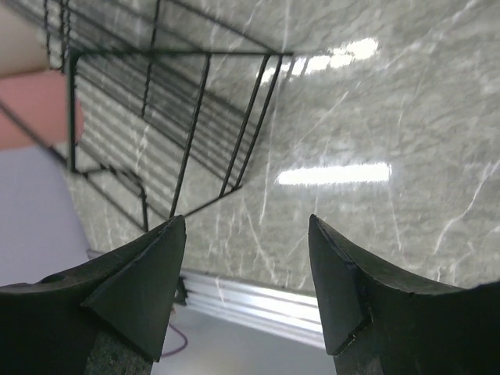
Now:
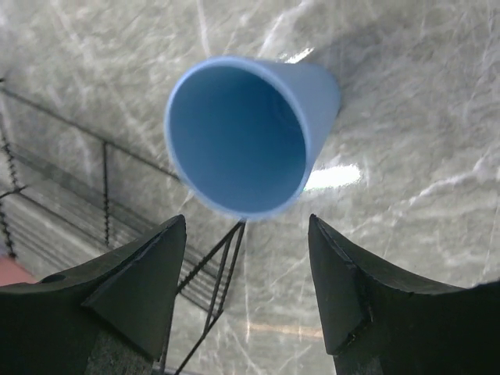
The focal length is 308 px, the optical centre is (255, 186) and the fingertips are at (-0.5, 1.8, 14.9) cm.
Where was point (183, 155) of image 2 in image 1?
out of view
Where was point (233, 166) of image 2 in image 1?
out of view
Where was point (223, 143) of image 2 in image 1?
out of view
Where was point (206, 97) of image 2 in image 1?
out of view
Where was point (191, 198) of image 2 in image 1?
[232, 50]
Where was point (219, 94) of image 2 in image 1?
out of view
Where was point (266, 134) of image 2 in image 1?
out of view
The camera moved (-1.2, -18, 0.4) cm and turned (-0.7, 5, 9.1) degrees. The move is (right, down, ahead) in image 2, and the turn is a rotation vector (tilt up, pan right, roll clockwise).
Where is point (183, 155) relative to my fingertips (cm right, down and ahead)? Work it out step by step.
Match in image 1: out of view, so can't triangulate
Depth ≈ 18.5 cm
Right of the camera = (x − centre x) × depth ÷ focal length = (183 − 255) × 18.5 ÷ 308 = -4.3 cm
Down from the camera = (y − centre y) × depth ÷ focal length = (155 − 186) × 18.5 ÷ 308 = -1.9 cm
From the fingertips = (right, down, depth) − fingertips = (-4.3, -1.9, 18.5) − (-0.5, 1.8, 14.9) = (-3.8, -3.7, 3.6) cm
Between the fingers? no
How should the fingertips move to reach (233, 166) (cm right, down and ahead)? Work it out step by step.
Match in image 1: out of view, so can't triangulate
Depth ≈ 20.7 cm
Right of the camera = (x − centre x) × depth ÷ focal length = (233 − 255) × 20.7 ÷ 308 = -1.5 cm
Down from the camera = (y − centre y) × depth ÷ focal length = (166 − 186) × 20.7 ÷ 308 = -1.3 cm
From the fingertips = (right, down, depth) − fingertips = (-1.5, -1.3, 20.7) − (-0.5, 1.8, 14.9) = (-1.0, -3.1, 5.8) cm
Between the fingers? no
